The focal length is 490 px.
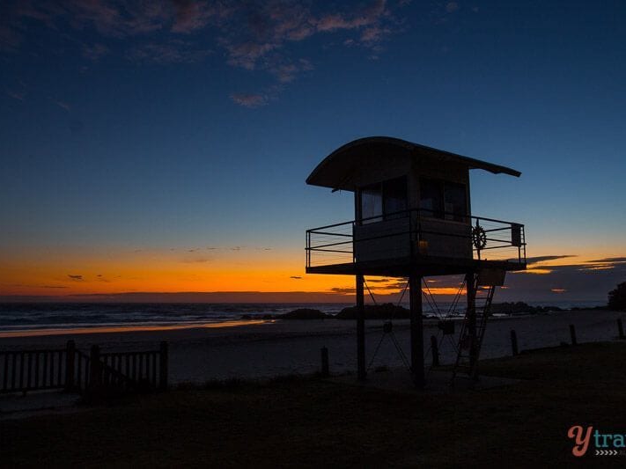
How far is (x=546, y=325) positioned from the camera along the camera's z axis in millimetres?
61742

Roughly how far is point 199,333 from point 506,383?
127ft

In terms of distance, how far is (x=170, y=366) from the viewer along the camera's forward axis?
25655 mm

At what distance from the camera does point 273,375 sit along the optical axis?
2257 centimetres

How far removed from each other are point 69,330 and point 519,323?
55.9 metres

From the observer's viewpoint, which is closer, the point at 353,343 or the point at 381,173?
the point at 381,173

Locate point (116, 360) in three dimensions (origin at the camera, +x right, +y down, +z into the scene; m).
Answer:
(-10.55, 6.77, 26.70)

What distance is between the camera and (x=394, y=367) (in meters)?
24.4

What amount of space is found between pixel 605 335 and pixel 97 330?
49637mm

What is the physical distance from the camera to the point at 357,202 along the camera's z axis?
18.7 m

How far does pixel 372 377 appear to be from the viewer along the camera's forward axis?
60.1 feet

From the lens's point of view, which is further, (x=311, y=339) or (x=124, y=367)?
(x=311, y=339)

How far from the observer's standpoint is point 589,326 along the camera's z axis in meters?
57.7

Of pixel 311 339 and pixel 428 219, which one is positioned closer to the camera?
pixel 428 219

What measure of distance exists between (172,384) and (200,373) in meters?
3.92

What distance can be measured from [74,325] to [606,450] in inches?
2569

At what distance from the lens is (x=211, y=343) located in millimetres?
39177

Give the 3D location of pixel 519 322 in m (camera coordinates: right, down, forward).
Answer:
(29.26, 12.49, 69.90)

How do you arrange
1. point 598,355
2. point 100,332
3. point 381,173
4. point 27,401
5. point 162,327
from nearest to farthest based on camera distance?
point 27,401 < point 381,173 < point 598,355 < point 100,332 < point 162,327

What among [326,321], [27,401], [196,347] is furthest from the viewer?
[326,321]

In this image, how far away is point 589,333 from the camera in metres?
44.9

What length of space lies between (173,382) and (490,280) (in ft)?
43.0

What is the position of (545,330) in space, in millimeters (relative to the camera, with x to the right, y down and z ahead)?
(24338, 10036, 51510)
